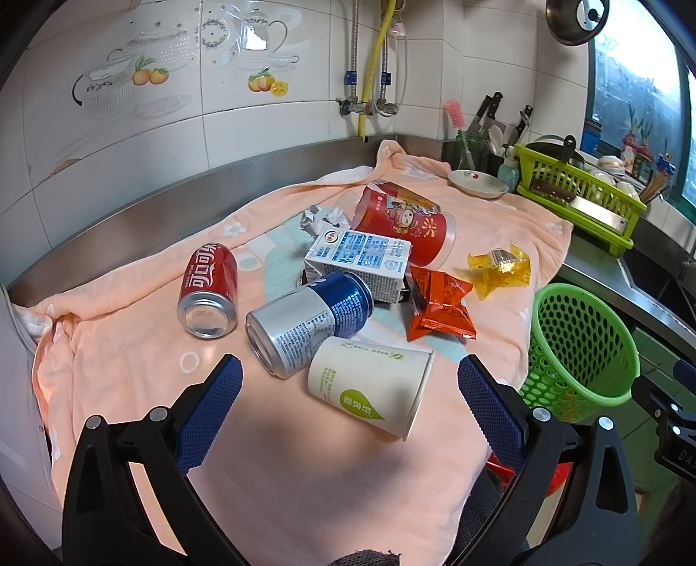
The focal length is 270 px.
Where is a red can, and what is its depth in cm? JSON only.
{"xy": [209, 290], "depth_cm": 23.4}
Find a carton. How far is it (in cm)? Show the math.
Pixel: (357, 266)
Endpoints: (307, 254), (405, 273)
Apparent size = sqrt((405 - 307)^2 + (273 - 254)^2) = 100 px
Real size ≈ 10.7 cm
Depth = focal length * real size / apparent size = 270 * 10.7 / 100 = 28.9 cm
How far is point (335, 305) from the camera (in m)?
0.23
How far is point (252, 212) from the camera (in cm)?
46.0
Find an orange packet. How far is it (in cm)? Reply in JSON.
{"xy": [440, 305], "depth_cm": 25.9}
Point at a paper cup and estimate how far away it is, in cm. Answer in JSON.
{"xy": [370, 385], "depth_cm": 17.2}
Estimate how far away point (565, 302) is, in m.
0.41
